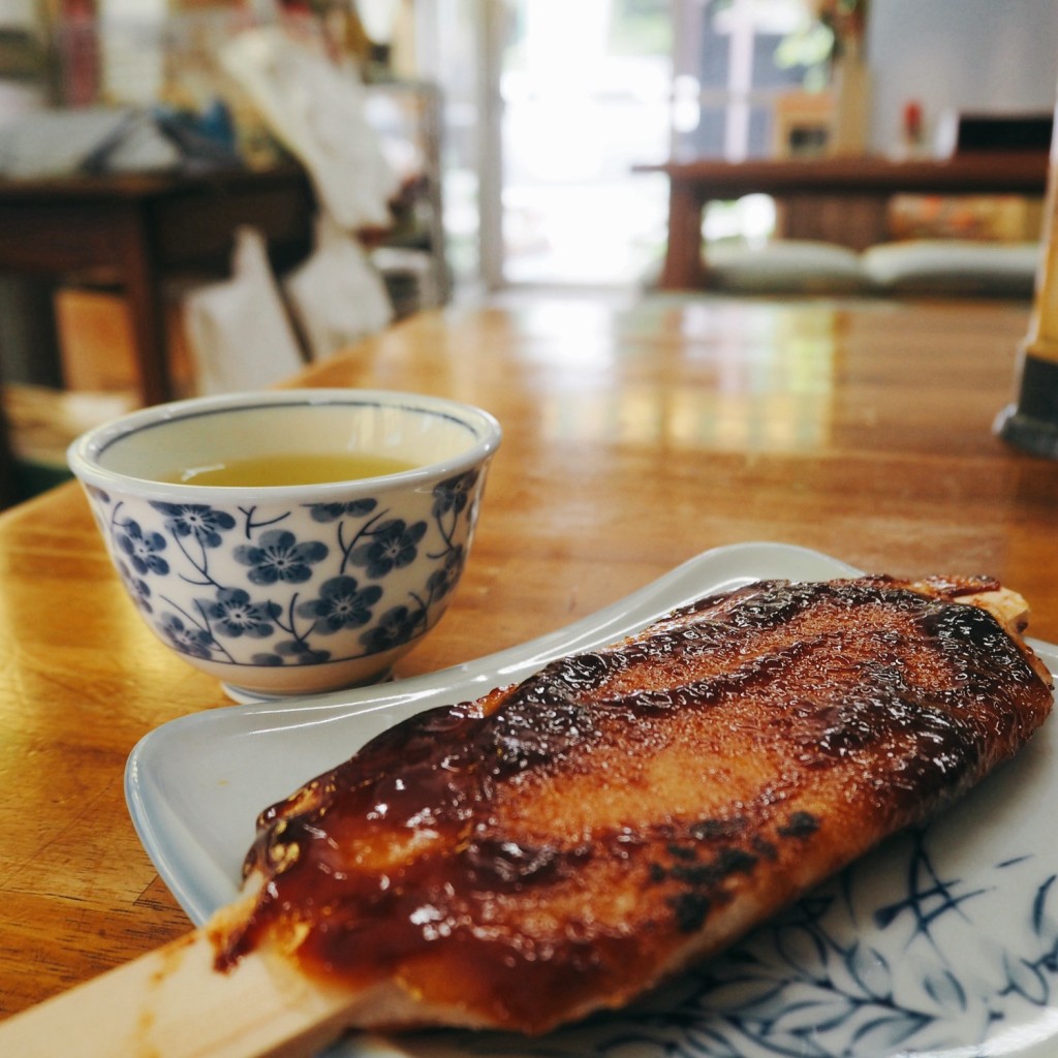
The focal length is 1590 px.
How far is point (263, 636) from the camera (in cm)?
33.2
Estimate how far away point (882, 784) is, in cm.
30.4
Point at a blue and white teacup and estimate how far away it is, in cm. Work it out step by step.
Location: (290, 538)
Endpoints: (102, 535), (474, 523)
Apparent size = √((474 - 102)² + (535 - 523)²) = 372 px
Physical size ≈ 7.8 cm
Depth = focal length · physical size / apparent size = 1590 · 7.8 / 372 = 33.3 cm
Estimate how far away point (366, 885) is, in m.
0.29
